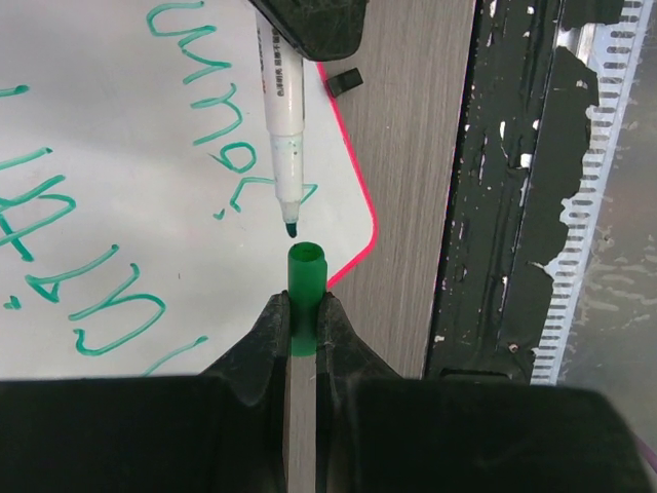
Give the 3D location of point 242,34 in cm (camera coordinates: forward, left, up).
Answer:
(27.9, 5.5, 13.5)

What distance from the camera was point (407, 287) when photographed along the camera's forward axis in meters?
0.41

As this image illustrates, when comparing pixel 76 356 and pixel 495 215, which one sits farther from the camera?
pixel 495 215

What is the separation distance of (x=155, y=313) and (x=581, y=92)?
35.8 centimetres

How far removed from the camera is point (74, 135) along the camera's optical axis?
204mm

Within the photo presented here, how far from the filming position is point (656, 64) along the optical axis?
358 mm

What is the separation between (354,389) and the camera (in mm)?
35

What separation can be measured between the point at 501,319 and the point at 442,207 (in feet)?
0.41

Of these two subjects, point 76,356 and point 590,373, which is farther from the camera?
point 590,373

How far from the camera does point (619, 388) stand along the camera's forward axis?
0.45 m

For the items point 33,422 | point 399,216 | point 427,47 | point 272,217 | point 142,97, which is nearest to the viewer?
point 33,422

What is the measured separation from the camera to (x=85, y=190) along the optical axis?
20.6 cm

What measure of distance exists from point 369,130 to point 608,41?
0.640ft

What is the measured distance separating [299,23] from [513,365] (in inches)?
16.89

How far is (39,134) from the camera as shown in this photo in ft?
0.63

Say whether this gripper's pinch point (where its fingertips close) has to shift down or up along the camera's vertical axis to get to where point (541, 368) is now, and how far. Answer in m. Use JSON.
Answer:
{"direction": "down", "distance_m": 0.101}

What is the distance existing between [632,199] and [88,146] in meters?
0.42

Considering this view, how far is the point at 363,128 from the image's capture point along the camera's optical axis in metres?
0.37

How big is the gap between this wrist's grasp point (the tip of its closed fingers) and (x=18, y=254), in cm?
13.1

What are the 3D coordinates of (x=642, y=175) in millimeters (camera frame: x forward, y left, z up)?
(385, -265, 60)

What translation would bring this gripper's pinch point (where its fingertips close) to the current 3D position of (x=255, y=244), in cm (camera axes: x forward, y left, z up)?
(12.9, 3.7, 2.0)

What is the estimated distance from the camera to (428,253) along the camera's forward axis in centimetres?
40.4

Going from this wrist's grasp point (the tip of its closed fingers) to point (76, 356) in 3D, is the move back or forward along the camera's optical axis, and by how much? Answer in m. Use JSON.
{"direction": "forward", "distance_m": 0.050}

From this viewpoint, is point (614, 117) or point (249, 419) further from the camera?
point (614, 117)

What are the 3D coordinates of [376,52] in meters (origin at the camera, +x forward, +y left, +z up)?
(0.350, -0.037, 0.152)

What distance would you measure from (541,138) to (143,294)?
32.9 cm

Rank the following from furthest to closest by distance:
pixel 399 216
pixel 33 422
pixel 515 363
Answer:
1. pixel 515 363
2. pixel 399 216
3. pixel 33 422
